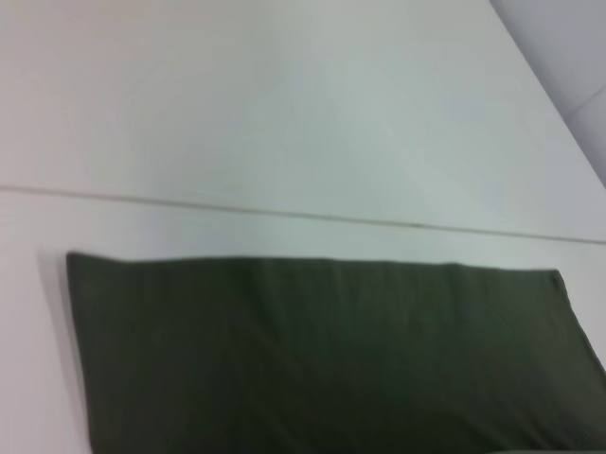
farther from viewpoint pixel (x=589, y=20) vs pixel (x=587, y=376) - Pixel (x=589, y=20)
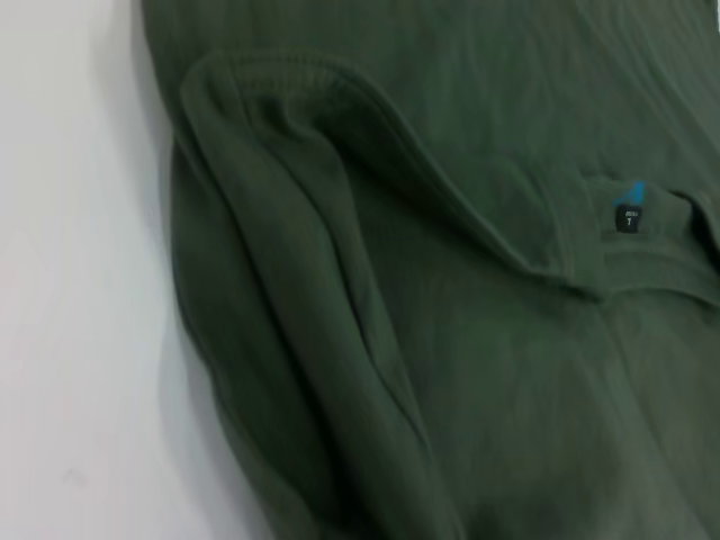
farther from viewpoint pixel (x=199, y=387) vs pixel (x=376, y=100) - Pixel (x=376, y=100)
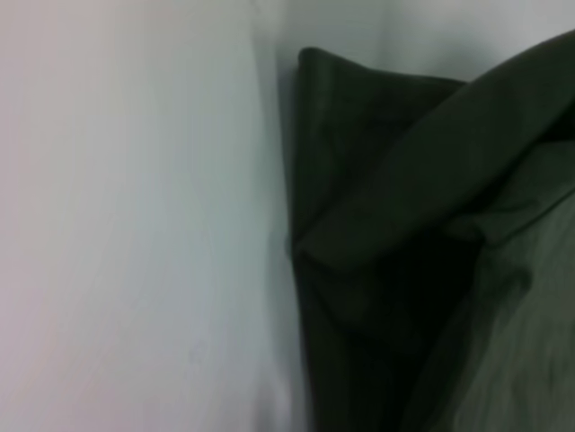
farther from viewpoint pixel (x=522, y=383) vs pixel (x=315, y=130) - Pixel (x=522, y=383)
